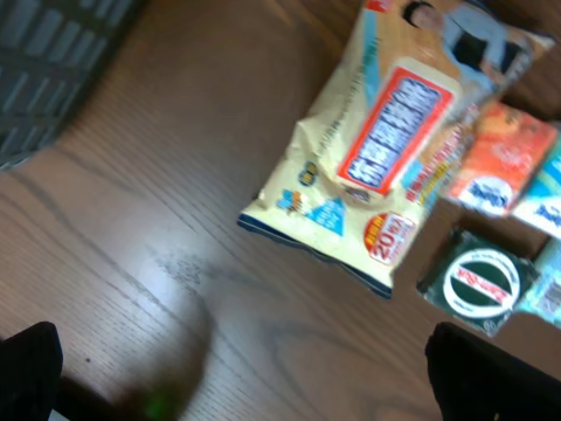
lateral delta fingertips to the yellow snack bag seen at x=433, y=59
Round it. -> Right by 5 in.
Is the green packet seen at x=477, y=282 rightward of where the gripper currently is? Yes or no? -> Yes.
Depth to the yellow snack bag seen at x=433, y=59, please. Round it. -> 9 in.
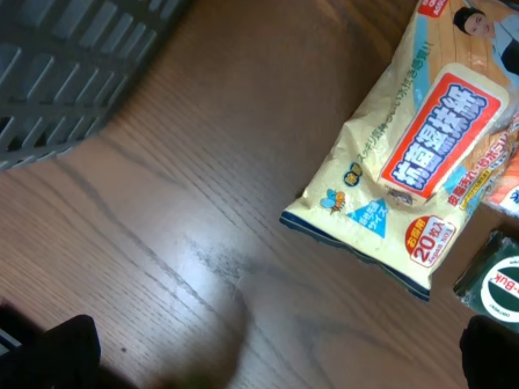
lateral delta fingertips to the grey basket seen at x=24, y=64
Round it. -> Left by 4 in.
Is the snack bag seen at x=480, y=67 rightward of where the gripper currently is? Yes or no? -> Yes.
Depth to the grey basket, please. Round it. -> 7 in.
